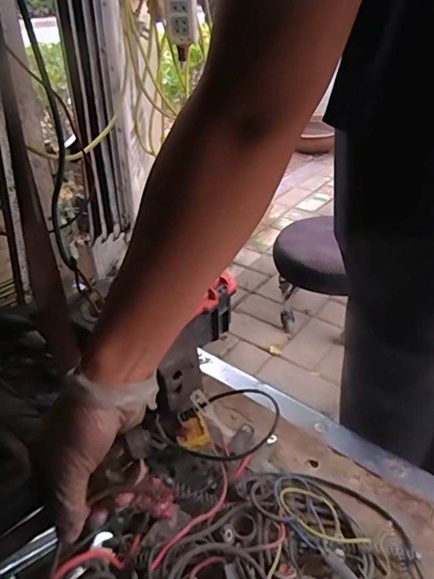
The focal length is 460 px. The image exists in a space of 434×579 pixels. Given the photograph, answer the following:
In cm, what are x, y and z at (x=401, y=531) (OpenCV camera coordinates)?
(19.2, 24.8, 48.6)

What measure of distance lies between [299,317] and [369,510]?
741 mm

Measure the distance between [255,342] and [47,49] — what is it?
190.7 cm

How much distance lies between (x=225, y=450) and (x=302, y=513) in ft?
0.37

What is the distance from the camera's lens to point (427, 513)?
0.50 metres

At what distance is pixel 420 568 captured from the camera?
1.508 feet

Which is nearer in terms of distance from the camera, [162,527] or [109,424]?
[109,424]

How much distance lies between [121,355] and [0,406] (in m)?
0.24

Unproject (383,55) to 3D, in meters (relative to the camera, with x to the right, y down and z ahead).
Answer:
(0.160, -0.224, 0.411)

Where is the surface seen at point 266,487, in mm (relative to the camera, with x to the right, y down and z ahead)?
(56, 216, 525)

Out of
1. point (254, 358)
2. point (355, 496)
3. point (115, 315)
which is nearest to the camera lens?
point (115, 315)

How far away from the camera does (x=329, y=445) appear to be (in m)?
0.57

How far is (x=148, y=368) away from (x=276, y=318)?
879 millimetres

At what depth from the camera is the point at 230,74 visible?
0.28 m

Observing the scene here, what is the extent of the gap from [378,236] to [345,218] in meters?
0.05

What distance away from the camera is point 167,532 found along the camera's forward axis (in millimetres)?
484

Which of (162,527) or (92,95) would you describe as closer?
(162,527)

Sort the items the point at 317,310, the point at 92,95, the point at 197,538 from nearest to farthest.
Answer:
the point at 197,538 < the point at 92,95 < the point at 317,310

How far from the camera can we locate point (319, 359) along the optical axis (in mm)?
1114

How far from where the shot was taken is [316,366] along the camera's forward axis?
109.5 cm

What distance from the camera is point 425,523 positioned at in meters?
0.49

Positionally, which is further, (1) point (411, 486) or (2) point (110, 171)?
(2) point (110, 171)

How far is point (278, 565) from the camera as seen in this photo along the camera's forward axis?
1.485 ft
